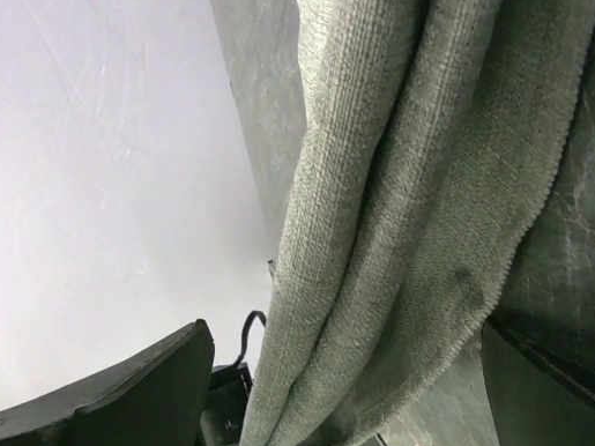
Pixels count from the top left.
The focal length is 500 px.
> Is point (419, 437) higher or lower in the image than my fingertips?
lower
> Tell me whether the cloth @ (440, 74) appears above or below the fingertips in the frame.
above
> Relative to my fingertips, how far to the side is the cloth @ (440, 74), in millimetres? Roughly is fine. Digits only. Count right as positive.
+19
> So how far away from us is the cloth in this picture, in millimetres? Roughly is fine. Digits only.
95
